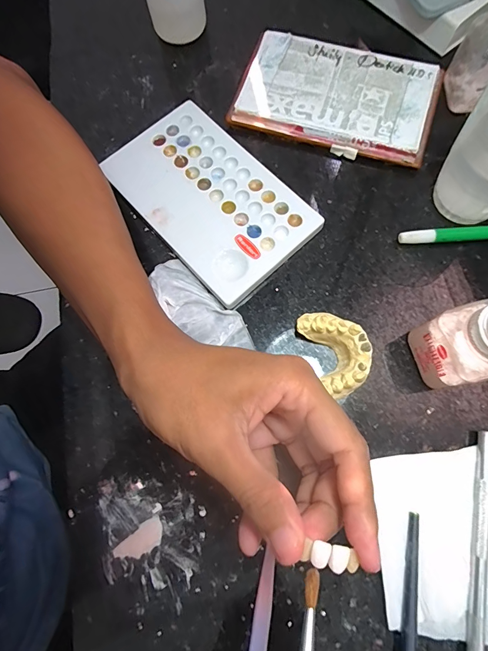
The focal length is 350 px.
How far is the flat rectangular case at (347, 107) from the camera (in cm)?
27.6
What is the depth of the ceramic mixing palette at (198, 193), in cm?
25.9
